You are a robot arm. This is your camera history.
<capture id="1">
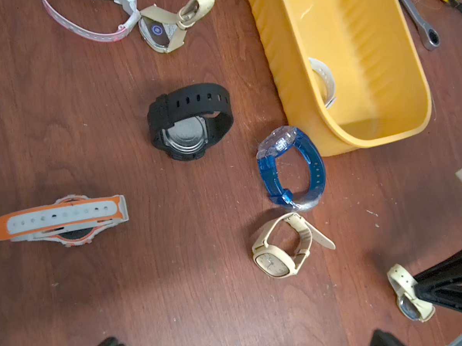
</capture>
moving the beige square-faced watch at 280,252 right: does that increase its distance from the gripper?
Yes.
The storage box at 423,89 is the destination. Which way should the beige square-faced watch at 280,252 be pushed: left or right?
right
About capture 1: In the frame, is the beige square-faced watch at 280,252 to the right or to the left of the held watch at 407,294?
left
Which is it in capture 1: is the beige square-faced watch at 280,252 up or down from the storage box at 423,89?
down
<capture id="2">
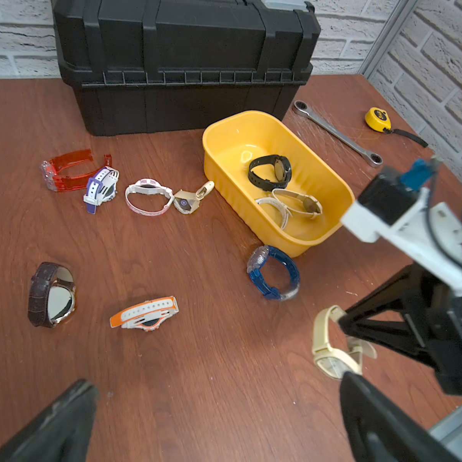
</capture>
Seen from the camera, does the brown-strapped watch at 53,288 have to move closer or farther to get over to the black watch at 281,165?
farther
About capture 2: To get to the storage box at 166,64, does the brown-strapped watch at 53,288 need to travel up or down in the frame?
up
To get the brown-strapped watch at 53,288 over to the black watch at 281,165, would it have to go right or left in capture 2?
right
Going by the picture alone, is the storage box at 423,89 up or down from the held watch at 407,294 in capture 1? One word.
up
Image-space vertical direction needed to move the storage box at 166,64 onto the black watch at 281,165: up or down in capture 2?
down
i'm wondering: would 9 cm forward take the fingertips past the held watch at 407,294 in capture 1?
No.
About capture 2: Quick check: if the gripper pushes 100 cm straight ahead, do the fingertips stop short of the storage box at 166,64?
No.
